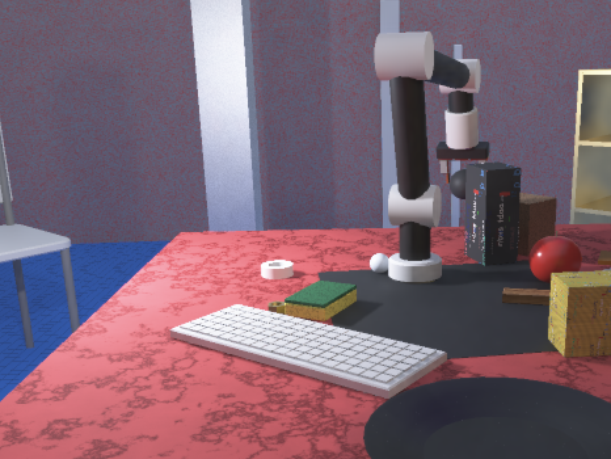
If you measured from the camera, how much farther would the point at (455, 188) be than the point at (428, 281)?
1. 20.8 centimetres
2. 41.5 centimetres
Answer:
2
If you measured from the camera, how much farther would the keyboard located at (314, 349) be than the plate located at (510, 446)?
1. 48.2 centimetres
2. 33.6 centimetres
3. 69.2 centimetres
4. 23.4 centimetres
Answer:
4
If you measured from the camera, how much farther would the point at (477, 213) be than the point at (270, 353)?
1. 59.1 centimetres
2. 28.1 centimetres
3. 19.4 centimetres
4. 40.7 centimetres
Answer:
4
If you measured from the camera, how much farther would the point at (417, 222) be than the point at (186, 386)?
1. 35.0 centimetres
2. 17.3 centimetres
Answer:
1
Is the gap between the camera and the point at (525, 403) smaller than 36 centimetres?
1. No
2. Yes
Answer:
1
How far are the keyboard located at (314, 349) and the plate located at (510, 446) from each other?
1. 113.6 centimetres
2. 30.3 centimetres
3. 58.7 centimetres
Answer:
2
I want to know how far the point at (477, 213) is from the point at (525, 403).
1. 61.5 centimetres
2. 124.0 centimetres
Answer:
1
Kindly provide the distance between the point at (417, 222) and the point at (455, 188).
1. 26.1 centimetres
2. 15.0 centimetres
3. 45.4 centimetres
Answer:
3
